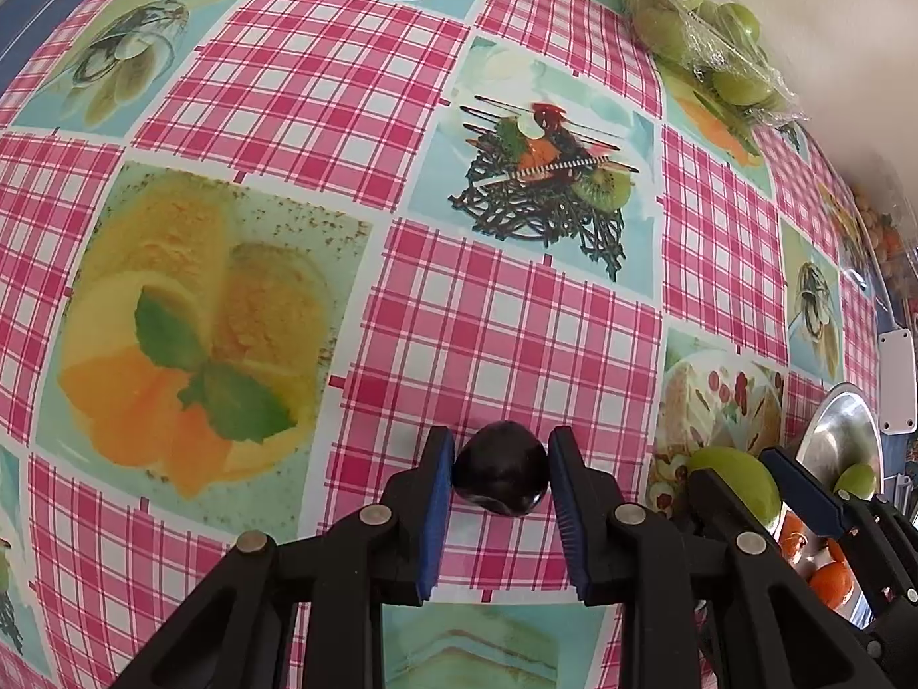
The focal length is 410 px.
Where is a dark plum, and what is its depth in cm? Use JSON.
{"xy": [498, 472], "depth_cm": 11.3}
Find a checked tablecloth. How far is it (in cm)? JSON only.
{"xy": [313, 76], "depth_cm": 13.8}
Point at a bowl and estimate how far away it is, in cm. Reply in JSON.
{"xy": [838, 429], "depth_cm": 22.6}
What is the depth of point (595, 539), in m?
0.076
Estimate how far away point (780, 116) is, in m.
0.248
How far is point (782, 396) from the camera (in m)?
0.211
